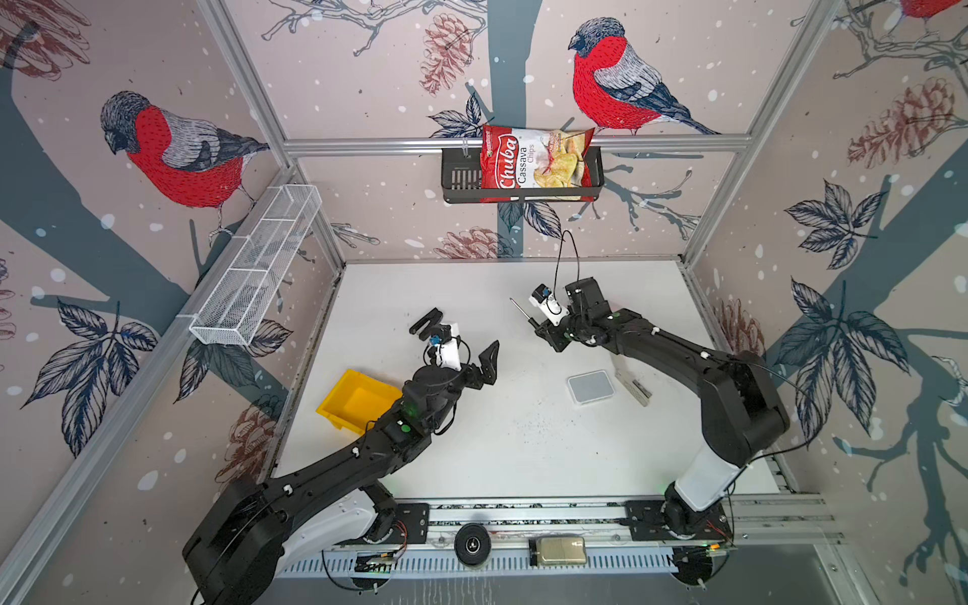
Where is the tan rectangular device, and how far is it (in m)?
(563, 549), 0.686 m
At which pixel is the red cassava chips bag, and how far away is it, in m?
(512, 157), 0.890 m
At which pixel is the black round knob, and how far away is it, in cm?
(472, 541), 63.0 cm
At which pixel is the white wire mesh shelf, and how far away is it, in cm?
(227, 312), 71.0 cm
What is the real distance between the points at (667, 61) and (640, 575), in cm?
107.7
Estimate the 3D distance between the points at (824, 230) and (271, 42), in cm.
121.3
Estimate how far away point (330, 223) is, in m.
1.157
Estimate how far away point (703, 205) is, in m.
1.118
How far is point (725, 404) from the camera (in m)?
0.468
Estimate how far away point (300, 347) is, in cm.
106.4
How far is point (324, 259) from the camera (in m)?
1.204
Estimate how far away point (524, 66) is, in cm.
84.1
